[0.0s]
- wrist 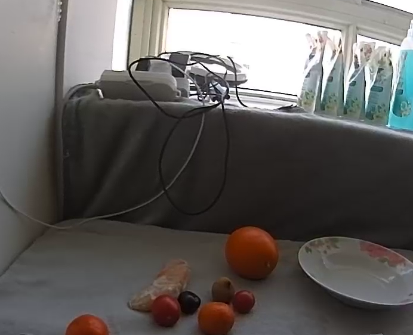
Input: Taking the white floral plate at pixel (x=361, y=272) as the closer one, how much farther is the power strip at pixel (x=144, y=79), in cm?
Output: 10
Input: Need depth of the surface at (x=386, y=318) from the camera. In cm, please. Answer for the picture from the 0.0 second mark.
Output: 37
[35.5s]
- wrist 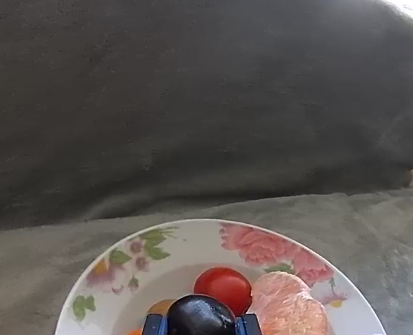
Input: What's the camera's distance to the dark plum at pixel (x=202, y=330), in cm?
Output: 11
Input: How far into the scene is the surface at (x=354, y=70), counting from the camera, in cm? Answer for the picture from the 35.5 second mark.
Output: 29
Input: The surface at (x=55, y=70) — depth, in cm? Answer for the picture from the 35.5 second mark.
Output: 20
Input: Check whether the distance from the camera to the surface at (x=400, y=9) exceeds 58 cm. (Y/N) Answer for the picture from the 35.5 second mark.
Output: N
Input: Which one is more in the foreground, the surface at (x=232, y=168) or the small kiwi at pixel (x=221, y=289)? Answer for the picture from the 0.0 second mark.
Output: small kiwi at pixel (x=221, y=289)
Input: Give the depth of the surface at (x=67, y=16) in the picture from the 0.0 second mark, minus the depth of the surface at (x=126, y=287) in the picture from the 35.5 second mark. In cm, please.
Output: 34
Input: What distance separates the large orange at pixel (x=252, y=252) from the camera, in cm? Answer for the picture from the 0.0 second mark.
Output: 42
